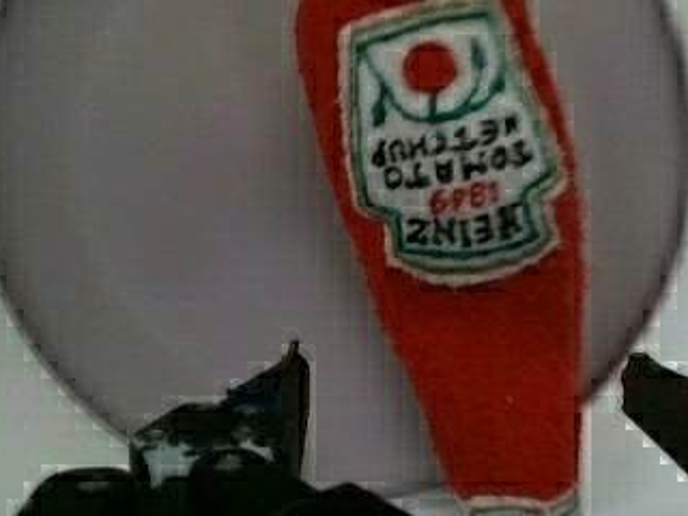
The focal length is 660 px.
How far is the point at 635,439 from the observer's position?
0.729 ft

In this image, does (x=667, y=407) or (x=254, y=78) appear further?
(x=254, y=78)

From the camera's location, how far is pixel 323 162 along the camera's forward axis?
21.1 cm

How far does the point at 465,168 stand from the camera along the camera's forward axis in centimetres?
18.7

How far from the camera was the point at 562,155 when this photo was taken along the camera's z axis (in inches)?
7.38

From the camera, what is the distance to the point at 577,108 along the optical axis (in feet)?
0.690

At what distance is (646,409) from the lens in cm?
15.6

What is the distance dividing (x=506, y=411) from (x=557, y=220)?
58 millimetres

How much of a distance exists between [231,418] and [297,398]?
17 mm

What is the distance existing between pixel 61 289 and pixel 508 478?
148 mm

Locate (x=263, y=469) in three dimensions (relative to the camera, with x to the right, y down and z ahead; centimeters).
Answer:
(-1.2, 3.2, 9.9)

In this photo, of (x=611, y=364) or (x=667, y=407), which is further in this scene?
(x=611, y=364)

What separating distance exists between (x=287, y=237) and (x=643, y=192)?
0.116m

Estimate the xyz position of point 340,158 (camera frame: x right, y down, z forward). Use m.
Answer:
(-0.001, -0.030, 0.196)

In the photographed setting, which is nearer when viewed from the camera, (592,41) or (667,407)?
(667,407)

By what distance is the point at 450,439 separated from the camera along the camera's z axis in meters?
0.202

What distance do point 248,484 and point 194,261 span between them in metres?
0.125

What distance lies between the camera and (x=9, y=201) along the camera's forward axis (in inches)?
7.99

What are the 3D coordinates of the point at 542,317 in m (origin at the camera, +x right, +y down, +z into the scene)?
(0.058, 0.017, 0.195)

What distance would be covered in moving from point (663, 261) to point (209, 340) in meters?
0.149

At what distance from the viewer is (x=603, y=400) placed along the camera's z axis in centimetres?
22.1
